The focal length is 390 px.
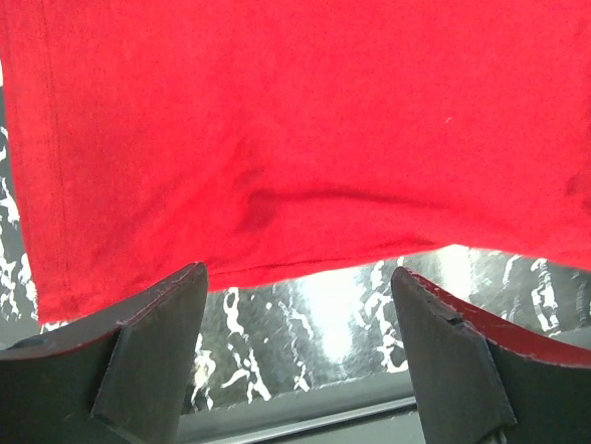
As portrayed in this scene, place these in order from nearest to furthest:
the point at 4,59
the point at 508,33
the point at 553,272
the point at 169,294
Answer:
the point at 169,294 < the point at 4,59 < the point at 508,33 < the point at 553,272

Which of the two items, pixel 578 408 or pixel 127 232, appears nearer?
pixel 578 408

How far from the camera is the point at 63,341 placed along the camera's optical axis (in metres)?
0.07

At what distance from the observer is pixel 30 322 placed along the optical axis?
0.987 feet

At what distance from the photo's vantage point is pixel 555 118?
0.33m

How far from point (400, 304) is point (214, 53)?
0.24 meters

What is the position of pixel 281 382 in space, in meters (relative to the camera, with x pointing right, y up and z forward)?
(-0.012, -0.137, 0.333)

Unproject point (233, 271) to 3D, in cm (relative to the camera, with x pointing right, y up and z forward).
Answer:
(-4.9, -3.9, 31.1)

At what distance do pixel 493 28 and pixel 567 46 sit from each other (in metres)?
0.07

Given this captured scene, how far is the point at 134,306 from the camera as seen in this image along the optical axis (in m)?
0.10

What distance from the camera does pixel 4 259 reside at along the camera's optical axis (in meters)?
0.29

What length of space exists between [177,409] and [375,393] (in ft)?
0.90

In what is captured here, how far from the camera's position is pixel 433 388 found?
104 mm

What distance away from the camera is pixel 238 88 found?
0.30 m

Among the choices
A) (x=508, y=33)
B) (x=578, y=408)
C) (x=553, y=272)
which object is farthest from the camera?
(x=553, y=272)

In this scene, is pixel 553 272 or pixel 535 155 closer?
pixel 535 155

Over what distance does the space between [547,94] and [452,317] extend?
322 millimetres

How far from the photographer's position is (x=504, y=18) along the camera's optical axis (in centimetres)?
31.6

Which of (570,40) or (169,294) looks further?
(570,40)

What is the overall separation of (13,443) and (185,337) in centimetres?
6.8

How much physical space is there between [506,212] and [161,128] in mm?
291

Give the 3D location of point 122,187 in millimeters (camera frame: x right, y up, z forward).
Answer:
(-129, 25, 294)

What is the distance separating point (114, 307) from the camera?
0.324ft
